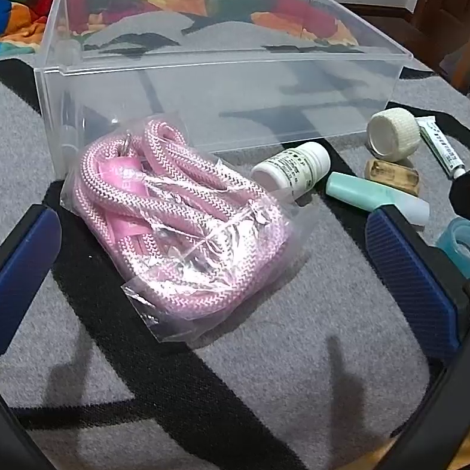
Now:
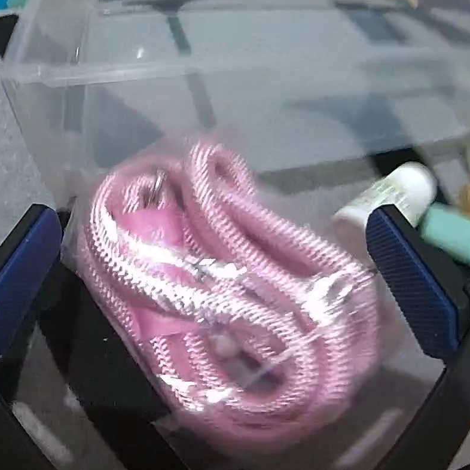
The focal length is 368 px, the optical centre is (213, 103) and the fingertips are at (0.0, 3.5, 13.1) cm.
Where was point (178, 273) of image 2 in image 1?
[139, 191]
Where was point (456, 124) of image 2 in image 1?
[363, 124]
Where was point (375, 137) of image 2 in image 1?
[292, 133]
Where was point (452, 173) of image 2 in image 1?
[357, 155]
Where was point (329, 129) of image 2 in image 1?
[253, 129]
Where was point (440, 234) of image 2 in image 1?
[341, 190]
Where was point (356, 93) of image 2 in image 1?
[276, 104]
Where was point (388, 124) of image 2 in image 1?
[304, 124]
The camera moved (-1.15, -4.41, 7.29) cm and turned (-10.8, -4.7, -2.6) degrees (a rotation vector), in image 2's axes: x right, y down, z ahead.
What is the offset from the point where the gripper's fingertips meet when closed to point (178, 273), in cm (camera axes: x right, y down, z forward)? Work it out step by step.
Match in image 1: (139, 191)
Lens distortion: large, but it has little effect on this depth
With the camera's turn undone = (139, 191) rotated by (10.8, 4.7, 2.6) degrees = (169, 117)
Parallax in y = 117 − 273 = -156 px
Pixels from centre = 117 − 103 = 14 px
Depth = (focal length × move down − pixels from centre × move ahead) ÷ parallax = (368 × (-4.41) − 14 × 7.29) ÷ (-156) = (-1622.88 − 102.06) ÷ (-156) = -1724.94 ÷ (-156) = 11.1 cm
Right of the camera ≈ -1.1 cm
Down from the camera ≈ 5.5 cm
From the fingertips = (right, down, depth) − fingertips = (-1.1, 5.5, 11.1) − (0.0, 3.5, 13.1) = (-1.1, 2.0, -2.0) cm
Would closing now pinch that exact spot? maybe
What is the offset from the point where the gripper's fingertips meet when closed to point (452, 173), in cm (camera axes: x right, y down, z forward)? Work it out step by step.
Match in image 1: (357, 155)
Lens distortion: too large to triangulate
Estimated depth ≈ 17.9 cm
Right of the camera ≈ 13.9 cm
Down from the camera ≈ 4.0 cm
From the fingertips = (right, down, depth) − fingertips = (13.9, 4.0, 17.9) − (0.0, 3.5, 13.1) = (13.9, 0.5, 4.8) cm
Would closing now pinch that exact spot? no
